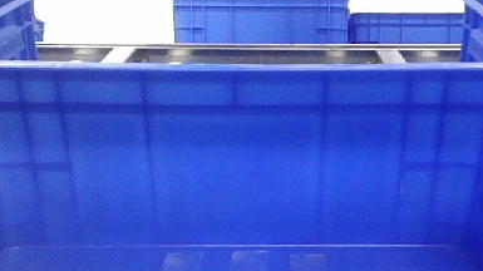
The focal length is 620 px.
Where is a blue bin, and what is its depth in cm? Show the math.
Location: (206, 18)
Edge pixels: (174, 18), (346, 19)
Apparent size = √((346 - 174)² + (19 - 18)²) = 172 px
Actual size ≈ 42.3 cm
Distance = focal length × actual size / apparent size = 620 × 42.3 / 172 = 152.5 cm
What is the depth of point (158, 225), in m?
0.52
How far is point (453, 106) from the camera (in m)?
0.48
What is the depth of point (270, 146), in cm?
49.3
